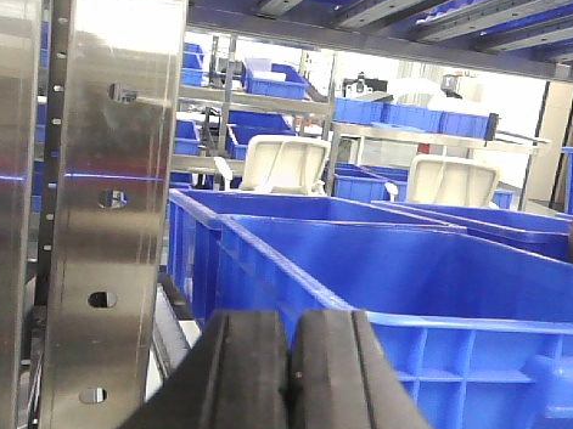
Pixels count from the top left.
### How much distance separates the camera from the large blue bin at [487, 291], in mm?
679

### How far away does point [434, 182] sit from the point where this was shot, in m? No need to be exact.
2.40

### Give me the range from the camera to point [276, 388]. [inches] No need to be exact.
4

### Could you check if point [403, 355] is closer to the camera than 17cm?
No.

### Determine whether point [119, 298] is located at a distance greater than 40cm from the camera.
No.

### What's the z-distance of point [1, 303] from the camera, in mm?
247

